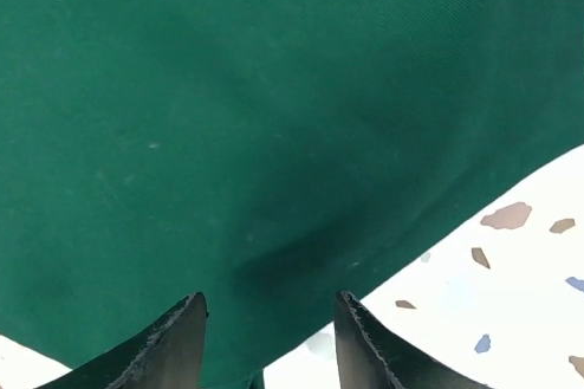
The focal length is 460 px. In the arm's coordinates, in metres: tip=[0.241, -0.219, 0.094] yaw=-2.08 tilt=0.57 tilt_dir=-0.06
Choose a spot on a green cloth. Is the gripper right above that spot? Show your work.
Green cloth: pixel (253, 122)
Spot straight below the gripper: (288, 272)
Offset right in the image ≈ -0.009 m
Offset up in the image ≈ 0.053 m
Image right, in the arm's axes = (cos(yaw), sin(yaw)) = (cos(-2.08), sin(-2.08)) = (-0.487, -0.873)
Image up, in the arm's axes = (-sin(yaw), cos(yaw)) = (0.873, -0.487)
Move = offset right × image right + offset up × image up = -0.009 × (-0.487, -0.873) + 0.053 × (0.873, -0.487) = (0.051, -0.018) m
New position = tip + move = (0.241, -0.219) + (0.051, -0.018) = (0.292, -0.237) m
Distance to move = √(0.051² + (-0.018)²) = 0.054 m
Lined up (within 0.02 m)? 0.054 ≥ 0.02, so no
